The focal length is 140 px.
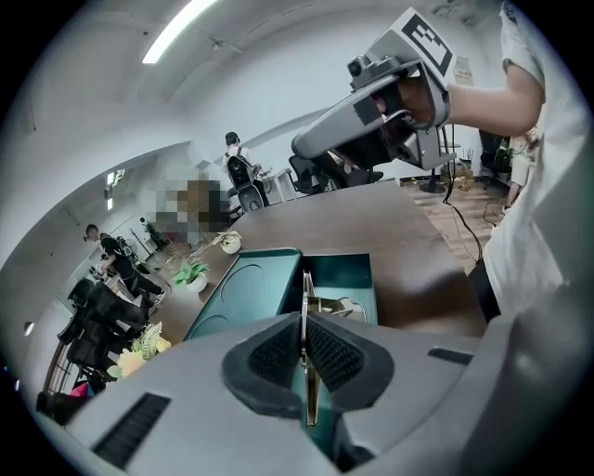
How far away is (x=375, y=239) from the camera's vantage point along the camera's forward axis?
293 millimetres

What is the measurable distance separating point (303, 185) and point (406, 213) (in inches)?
68.00

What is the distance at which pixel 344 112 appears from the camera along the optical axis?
0.082 meters

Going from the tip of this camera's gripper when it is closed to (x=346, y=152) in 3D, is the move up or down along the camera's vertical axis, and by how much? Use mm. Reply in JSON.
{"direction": "up", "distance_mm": 150}

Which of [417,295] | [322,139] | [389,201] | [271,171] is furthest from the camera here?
[271,171]

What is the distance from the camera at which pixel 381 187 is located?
19.15 inches

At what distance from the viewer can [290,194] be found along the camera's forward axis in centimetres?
274.9

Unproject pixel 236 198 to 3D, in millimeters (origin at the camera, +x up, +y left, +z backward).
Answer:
(909, 1414, -2889)

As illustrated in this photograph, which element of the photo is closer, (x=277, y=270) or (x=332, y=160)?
(x=277, y=270)

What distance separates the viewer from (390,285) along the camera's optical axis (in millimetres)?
199

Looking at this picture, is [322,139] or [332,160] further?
[332,160]

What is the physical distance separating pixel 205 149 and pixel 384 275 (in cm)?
350.6

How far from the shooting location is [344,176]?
130.8cm

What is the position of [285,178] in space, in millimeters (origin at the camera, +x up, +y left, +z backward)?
(1164, 274, -2519)

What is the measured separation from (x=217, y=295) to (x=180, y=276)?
0.201m

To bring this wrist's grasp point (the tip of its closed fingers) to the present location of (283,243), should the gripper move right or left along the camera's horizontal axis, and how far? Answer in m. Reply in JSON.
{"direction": "left", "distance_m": 0.056}

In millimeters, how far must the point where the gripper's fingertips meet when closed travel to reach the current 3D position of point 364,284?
146

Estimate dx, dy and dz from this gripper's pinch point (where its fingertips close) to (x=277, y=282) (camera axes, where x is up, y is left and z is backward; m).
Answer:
(-0.009, 0.041, -0.088)

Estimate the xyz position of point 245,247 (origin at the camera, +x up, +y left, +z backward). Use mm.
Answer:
(-29, 188, -465)

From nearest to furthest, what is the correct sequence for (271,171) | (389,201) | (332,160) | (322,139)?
(322,139) < (389,201) < (332,160) < (271,171)

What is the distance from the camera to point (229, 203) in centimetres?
300.7

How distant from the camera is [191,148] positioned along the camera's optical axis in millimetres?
2169

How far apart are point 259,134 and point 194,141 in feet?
4.837

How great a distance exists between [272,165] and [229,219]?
1.686 meters

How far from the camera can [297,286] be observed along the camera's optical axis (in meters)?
0.207

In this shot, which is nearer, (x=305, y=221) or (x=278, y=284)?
(x=278, y=284)

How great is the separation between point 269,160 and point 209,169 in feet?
4.788
